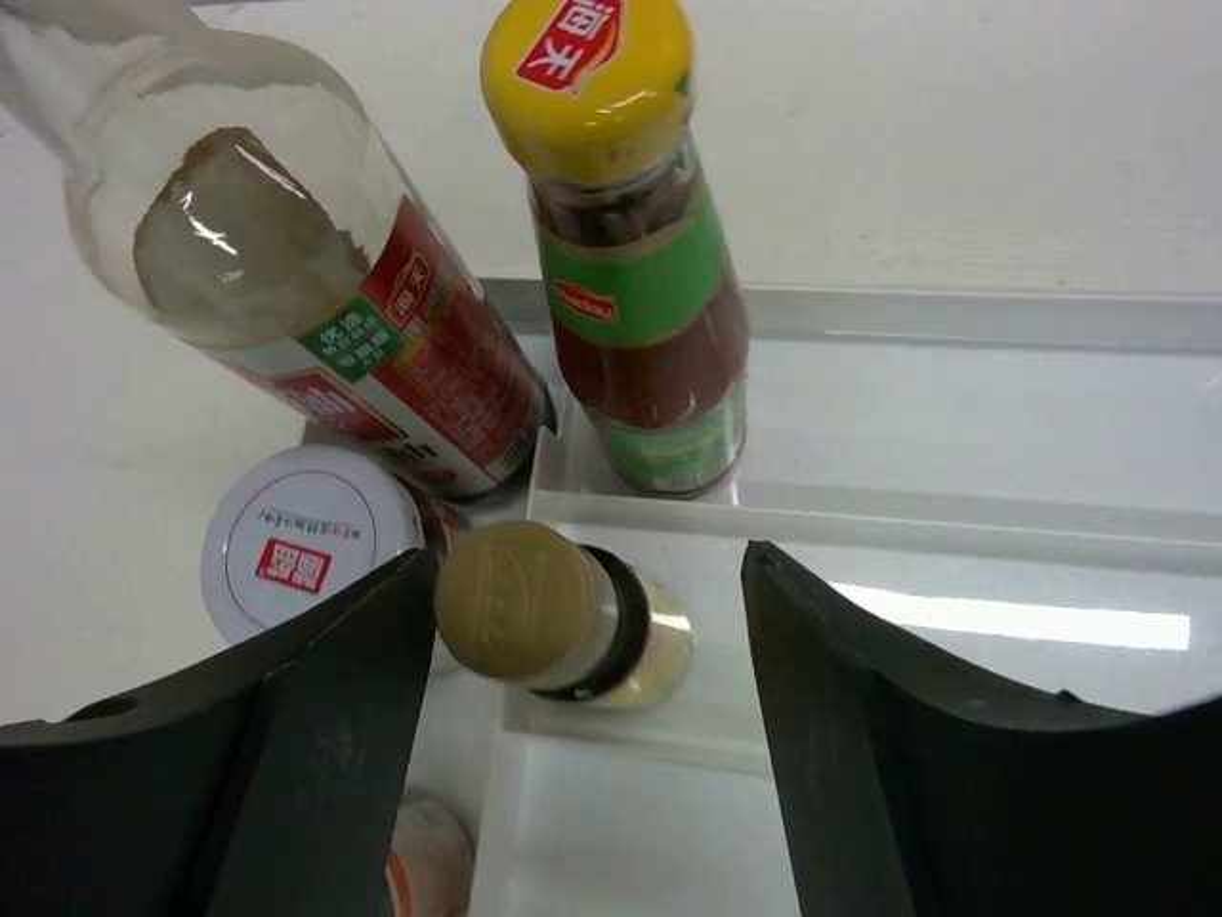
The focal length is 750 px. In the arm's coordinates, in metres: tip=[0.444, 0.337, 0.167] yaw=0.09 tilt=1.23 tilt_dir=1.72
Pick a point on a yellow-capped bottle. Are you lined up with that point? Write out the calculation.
Yellow-capped bottle: at (587, 77)
Where the gripper would land if it went straight down: (589, 562)
Error right in the image ~ 0.013 m
Error up in the image ~ 0.058 m
Image right, in the arm's axes = (cos(yaw), sin(yaw)) = (cos(0.09), sin(0.09)) = (0.996, 0.090)
Image up, in the arm's axes = (-sin(yaw), cos(yaw)) = (-0.090, 0.996)
Move = error right * image right + error up * image up = 0.013 * (0.996, 0.090) + 0.058 * (-0.090, 0.996) = (0.008, 0.059) m
New position = tip + move = (0.444, 0.337) + (0.008, 0.059) = (0.452, 0.396) m
Length of the move = sqrt(0.008**2 + 0.059**2) = 0.060 m
Lined up (within 0.02 m)? 0.060 >= 0.02, so no
